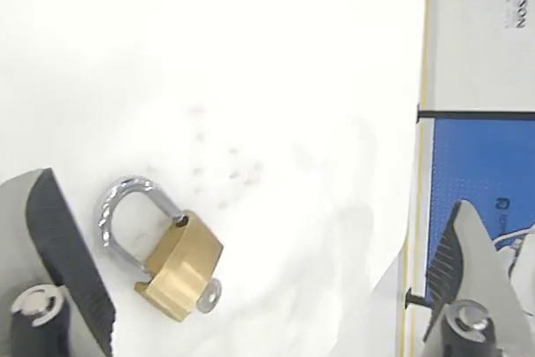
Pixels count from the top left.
Q: The padlock seen at x=183, y=264 — how wide is it in reality?
[A] 2.3 centimeters
[B] 1.4 centimeters
[C] 0.9 centimeters
[D] 3.8 centimeters
A: [D] 3.8 centimeters
Q: Depth reading at the padlock seen at x=183, y=264?
[A] 13.0 centimeters
[B] 19.7 centimeters
A: [B] 19.7 centimeters
